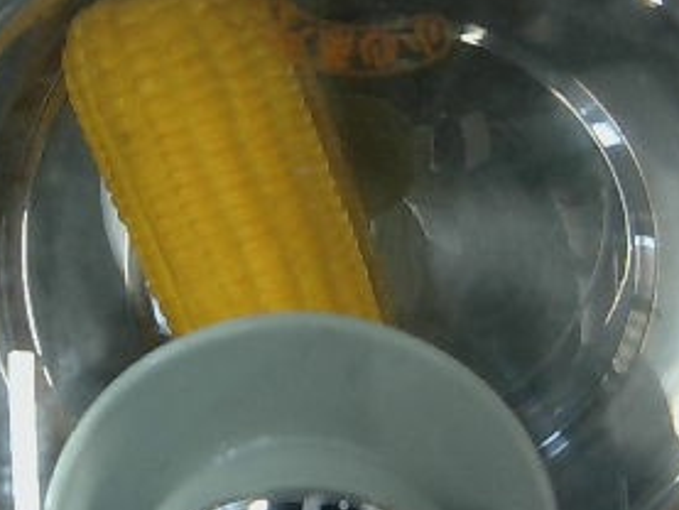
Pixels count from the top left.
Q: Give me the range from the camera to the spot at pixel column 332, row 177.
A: Roughly 25.6cm.
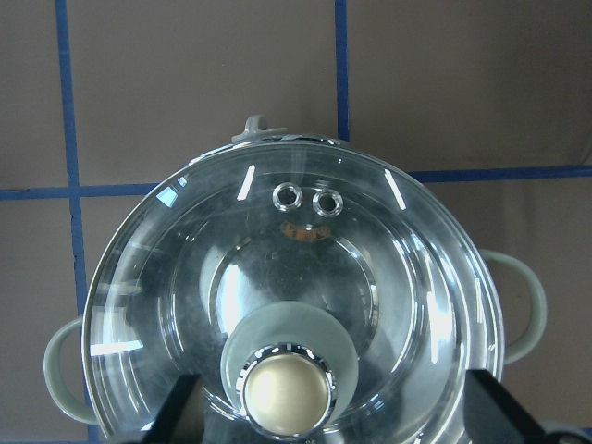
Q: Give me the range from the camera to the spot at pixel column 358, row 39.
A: Roughly 36.0cm.
